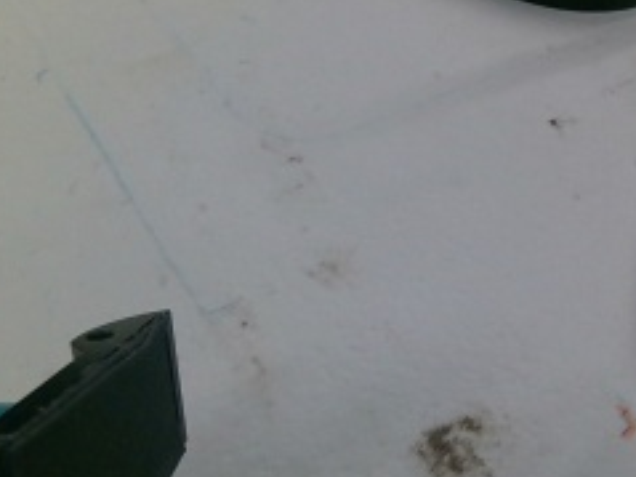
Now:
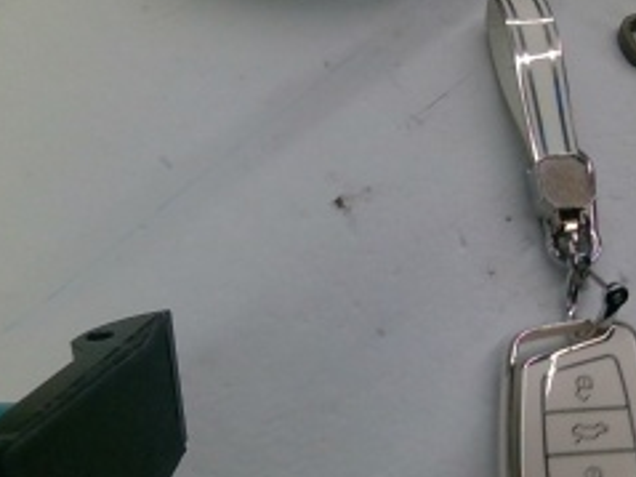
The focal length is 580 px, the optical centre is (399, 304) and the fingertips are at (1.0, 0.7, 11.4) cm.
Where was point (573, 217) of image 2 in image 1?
out of view
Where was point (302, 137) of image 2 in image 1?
[530, 82]
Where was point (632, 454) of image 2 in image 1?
out of view
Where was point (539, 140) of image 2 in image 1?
out of view
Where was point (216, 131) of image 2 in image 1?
[472, 67]
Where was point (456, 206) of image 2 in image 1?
[635, 142]
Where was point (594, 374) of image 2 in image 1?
out of view
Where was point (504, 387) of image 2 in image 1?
out of view
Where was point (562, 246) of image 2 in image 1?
out of view
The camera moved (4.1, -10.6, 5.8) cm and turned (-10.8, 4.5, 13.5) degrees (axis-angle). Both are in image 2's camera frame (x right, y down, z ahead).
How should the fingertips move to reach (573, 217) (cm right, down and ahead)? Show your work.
Match in image 1: out of view, so can't triangulate
Estimated depth: about 16.8 cm
Right of the camera = (x - centre x) * depth / focal length = (573 - 399) * 16.8 / 580 = 5.0 cm
Down from the camera = (y - centre y) * depth / focal length = (217 - 304) * 16.8 / 580 = -2.5 cm
Offset = (right, down, depth) - fingertips = (5.0, -2.5, 16.8) - (1.0, 0.7, 11.4) = (4.0, -3.2, 5.4) cm
Between the fingers? no
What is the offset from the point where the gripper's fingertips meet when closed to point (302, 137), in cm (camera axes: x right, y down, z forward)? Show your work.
Match in image 1: (530, 82)
Lens distortion: small
Without the rotation = (530, 82) rotated by (10.8, -4.5, -13.5) degrees = (420, -73)
Parallax in y = -73 - 137 = -210 px
Pixels from centre = -73 - 304 = -377 px
Depth = (focal length * move down - pixels from centre * move ahead) / parallax = (580 * (-10.6) - (-377) * 5.8) / (-210) = (-6148 - (-2186.6)) / (-210) = -3961.4 / (-210) = 18.9 cm
Right of the camera = (x - centre x) * depth / focal length = (302 - 399) * 18.9 / 580 = -3.2 cm
Down from the camera = (y - centre y) * depth / focal length = (137 - 304) * 18.9 / 580 = -5.4 cm
Offset = (right, down, depth) - fingertips = (-3.2, -5.4, 18.9) - (1.0, 0.7, 11.4) = (-4.2, -6.1, 7.5) cm
Between the fingers? no
